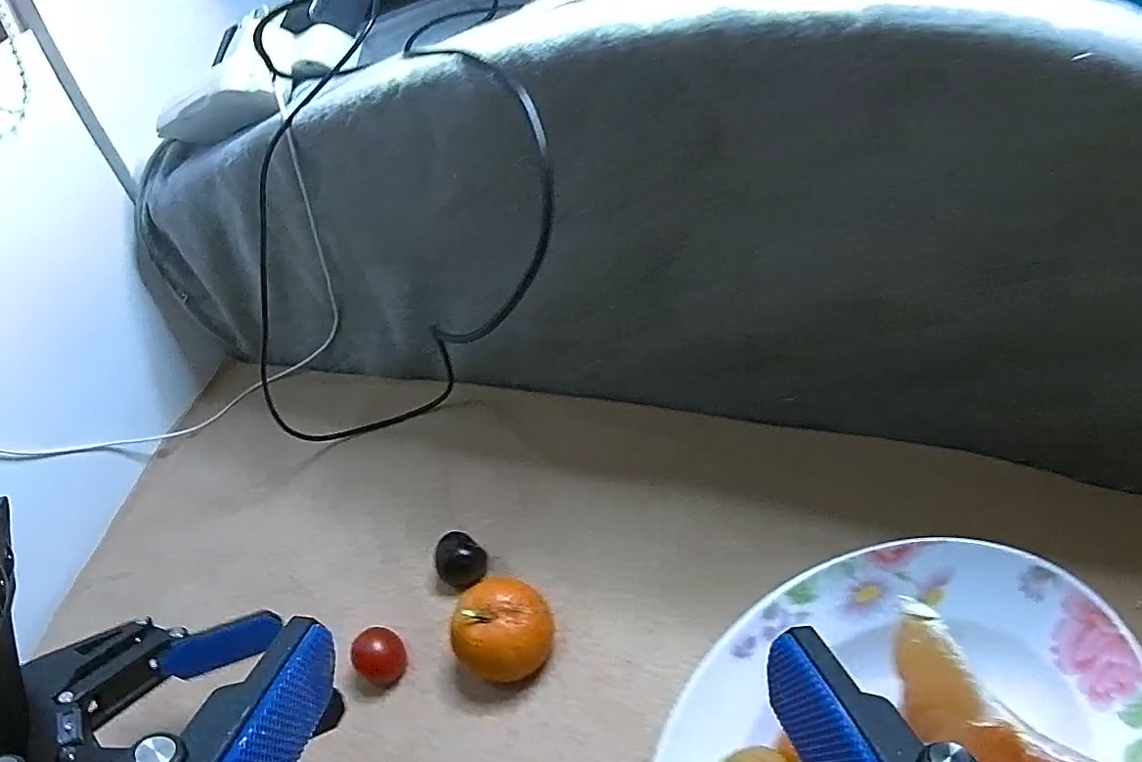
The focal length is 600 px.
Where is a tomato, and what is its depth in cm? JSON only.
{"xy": [379, 658], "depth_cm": 24.3}
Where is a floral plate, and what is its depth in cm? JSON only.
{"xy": [1041, 641], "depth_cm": 14.7}
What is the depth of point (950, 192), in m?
0.147
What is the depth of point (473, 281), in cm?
29.2
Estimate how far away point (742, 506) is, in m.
0.252
